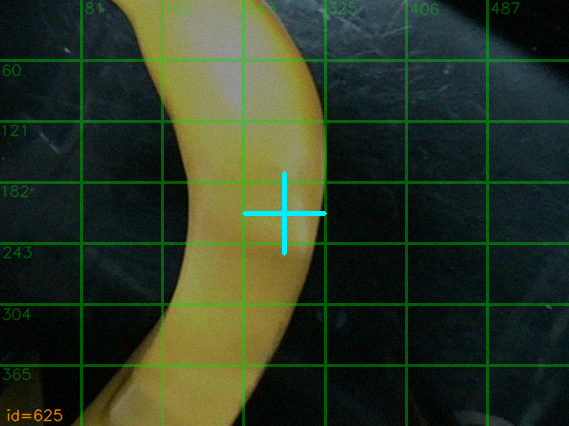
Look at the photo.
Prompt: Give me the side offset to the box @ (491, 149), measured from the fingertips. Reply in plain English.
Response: The TCP must translate sideways to align with the box @ (491, 149), by 3 inches to the right.

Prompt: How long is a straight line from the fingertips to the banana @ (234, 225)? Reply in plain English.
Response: From the fingertips, the distance to the banana @ (234, 225) comes to 2 inches.

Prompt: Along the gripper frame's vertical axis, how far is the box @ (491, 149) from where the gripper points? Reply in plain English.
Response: In the gripper frame, the vertical correction needed to align with the box @ (491, 149) is 2 inches up.

